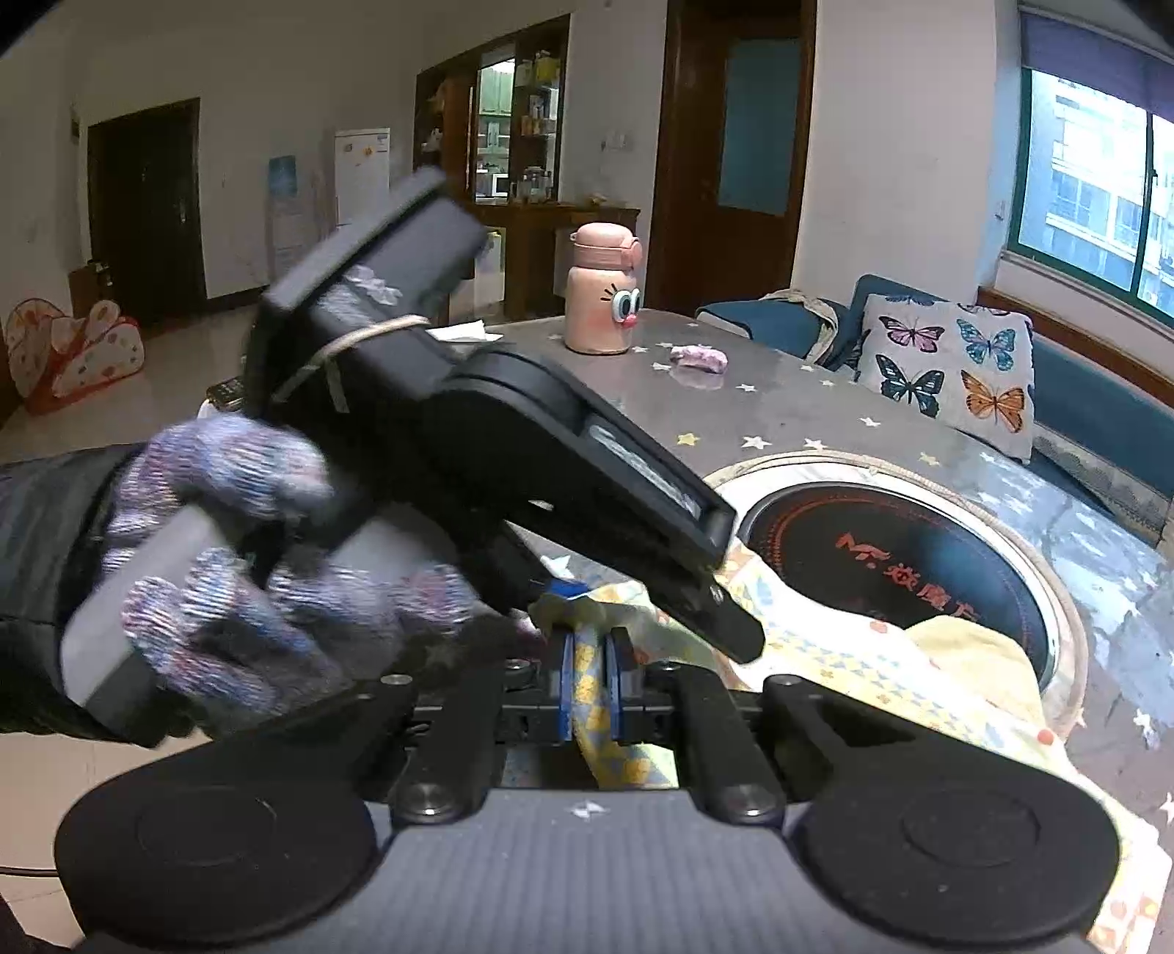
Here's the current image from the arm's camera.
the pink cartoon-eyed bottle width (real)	8 centimetres
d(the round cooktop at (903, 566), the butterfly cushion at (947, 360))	141 centimetres
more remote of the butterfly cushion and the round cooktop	The butterfly cushion
